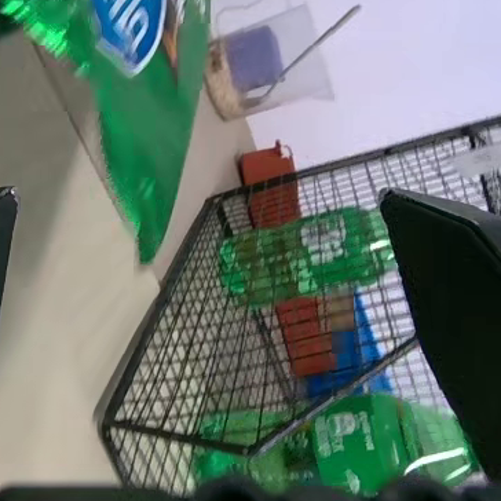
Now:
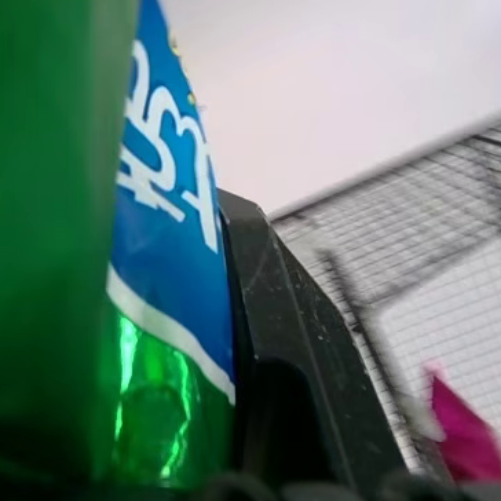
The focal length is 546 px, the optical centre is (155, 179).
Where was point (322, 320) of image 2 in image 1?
on the gripper
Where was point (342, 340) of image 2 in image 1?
on the gripper
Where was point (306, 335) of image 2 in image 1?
on the gripper
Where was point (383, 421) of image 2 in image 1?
on the gripper
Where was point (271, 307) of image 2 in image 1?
on the gripper
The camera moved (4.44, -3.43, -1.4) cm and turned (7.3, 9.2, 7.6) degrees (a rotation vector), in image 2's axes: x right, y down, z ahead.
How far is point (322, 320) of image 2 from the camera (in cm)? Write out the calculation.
In image 1: it moves with the camera, so can't triangulate
Depth ≈ 7.5 cm
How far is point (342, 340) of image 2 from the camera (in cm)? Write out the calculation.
In image 1: it moves with the camera, so can't triangulate
Depth ≈ 7.4 cm
